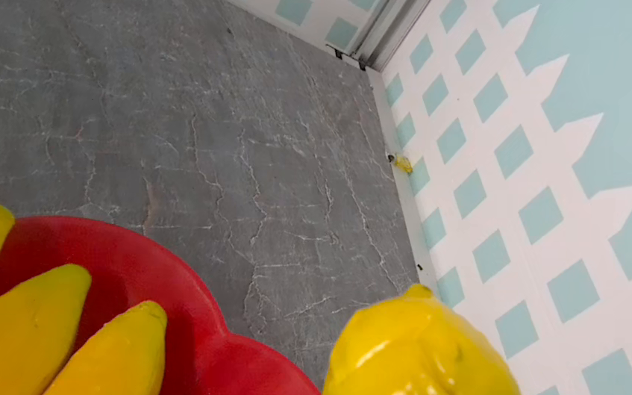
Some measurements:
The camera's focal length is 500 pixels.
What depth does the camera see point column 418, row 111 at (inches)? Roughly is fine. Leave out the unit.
20
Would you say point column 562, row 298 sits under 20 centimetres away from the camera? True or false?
False.
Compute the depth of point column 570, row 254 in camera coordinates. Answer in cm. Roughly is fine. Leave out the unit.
30
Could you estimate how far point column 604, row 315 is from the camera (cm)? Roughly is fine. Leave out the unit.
27
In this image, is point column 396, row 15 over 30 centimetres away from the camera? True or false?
True.
